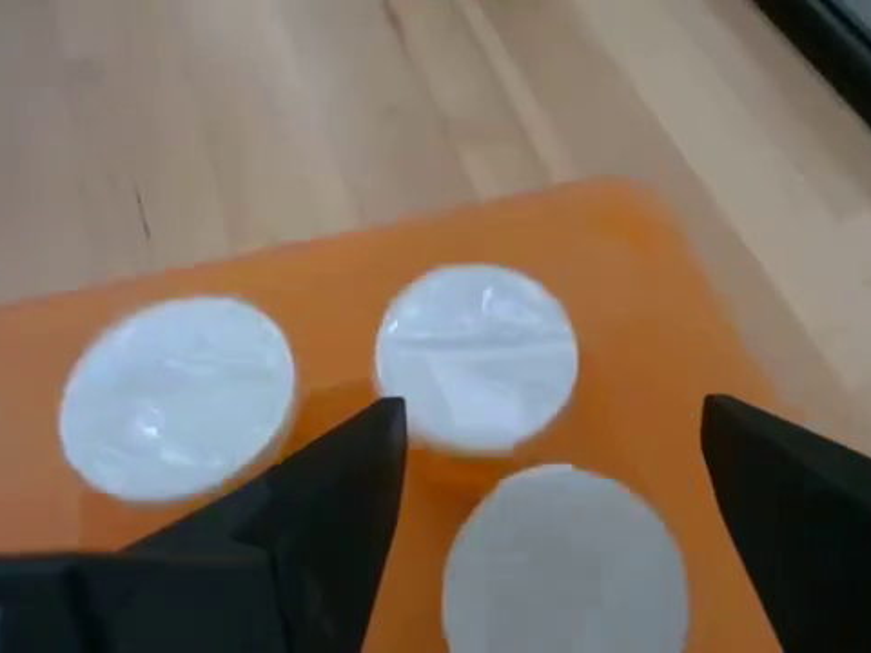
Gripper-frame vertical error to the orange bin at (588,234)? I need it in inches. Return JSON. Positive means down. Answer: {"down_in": -0.4}
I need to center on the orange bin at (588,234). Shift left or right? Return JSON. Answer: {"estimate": "right"}
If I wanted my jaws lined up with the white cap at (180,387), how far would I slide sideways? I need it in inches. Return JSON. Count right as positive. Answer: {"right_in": -3.0}
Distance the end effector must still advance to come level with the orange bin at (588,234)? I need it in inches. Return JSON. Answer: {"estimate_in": 5.1}
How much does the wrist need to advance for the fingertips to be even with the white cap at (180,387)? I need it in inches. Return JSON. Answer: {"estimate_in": 0.3}
